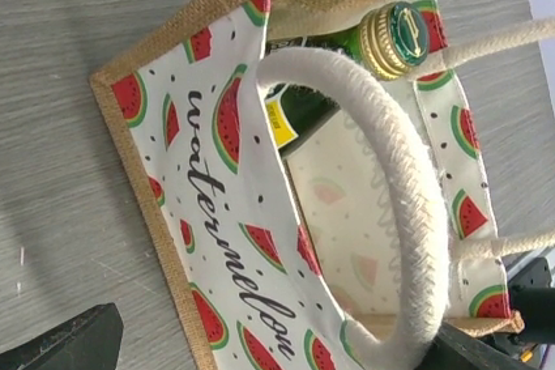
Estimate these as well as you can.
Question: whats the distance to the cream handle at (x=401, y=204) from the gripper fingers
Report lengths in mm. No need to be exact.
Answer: ~57 mm

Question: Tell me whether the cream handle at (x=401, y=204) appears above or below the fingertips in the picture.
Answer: above

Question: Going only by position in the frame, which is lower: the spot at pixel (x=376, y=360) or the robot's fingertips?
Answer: the spot at pixel (x=376, y=360)

